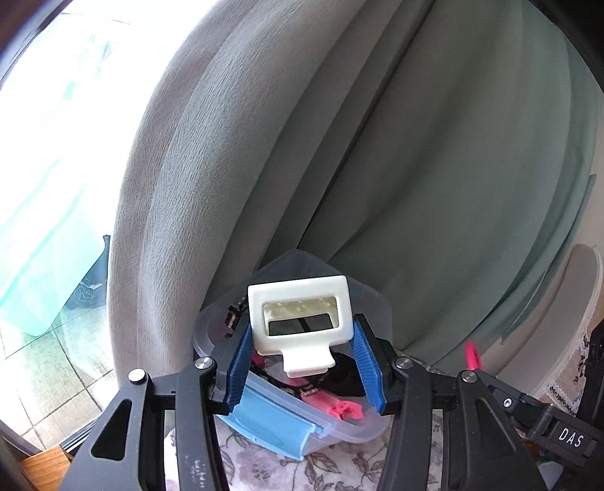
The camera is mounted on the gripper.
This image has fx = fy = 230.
How much extra distance from the camera does point (x=399, y=235) have compared with the cream plastic clip seen at (x=302, y=317)?
around 315 millimeters

Point (x=150, y=107) is how far from the camera?
around 102 millimeters

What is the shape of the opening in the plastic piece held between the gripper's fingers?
The opening is roughly rectangular.

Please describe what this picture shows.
The picture shows a gripper holding a small plastic piece above a translucent container of assorted items on a floral-patterned surface, with a long curtain hanging behind it.

Work out how far the blue latch seen at (x=271, y=426) is from the camera's viewpoint.
around 162 millimeters

what is distance of point (x=297, y=356) to the camera
around 105 millimeters

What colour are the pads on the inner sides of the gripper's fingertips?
The pads are blue.

